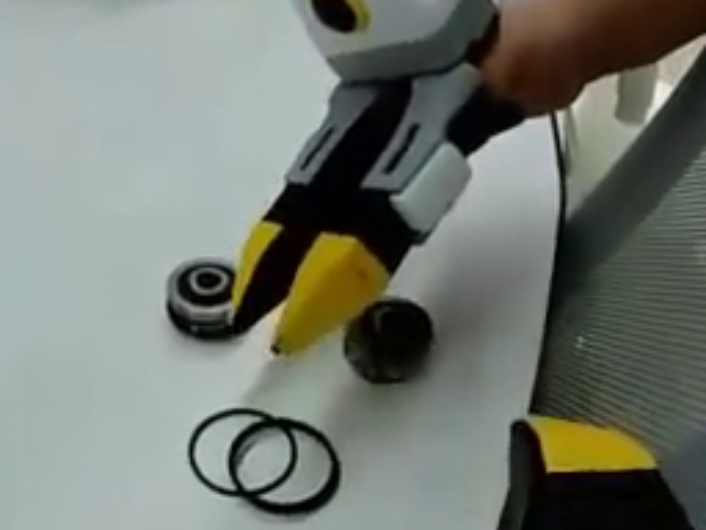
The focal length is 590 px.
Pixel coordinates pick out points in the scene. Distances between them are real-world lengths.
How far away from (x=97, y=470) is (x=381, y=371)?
5.20 inches

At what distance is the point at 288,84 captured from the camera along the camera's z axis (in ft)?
1.66

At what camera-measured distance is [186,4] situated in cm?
68.2

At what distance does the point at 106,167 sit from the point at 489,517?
33.2 centimetres

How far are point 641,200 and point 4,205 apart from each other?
41.2 cm

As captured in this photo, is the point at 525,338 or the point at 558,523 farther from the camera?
the point at 525,338

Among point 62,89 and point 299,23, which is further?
point 299,23

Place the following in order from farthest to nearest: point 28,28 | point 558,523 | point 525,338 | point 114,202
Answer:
point 28,28 > point 114,202 > point 525,338 > point 558,523

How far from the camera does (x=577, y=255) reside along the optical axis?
0.37 meters

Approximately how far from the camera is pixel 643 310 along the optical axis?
11.57 inches

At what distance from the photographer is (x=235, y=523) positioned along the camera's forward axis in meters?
0.21

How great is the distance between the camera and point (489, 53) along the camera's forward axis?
240 millimetres

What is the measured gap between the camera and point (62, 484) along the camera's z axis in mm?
210

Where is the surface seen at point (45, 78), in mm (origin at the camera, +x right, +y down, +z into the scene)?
(-297, -175, 488)

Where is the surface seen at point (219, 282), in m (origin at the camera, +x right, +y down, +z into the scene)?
(-0.066, 0.010, 0.286)

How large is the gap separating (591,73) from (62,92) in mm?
440

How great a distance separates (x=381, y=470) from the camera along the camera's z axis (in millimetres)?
238

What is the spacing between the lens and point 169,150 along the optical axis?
0.41 m

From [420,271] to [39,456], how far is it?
222mm

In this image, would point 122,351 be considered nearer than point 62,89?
Yes

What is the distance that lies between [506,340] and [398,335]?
2.63 inches

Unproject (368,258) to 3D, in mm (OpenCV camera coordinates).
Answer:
(6, -2, 218)

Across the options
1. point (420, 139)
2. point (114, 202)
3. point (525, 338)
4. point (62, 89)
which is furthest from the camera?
point (62, 89)
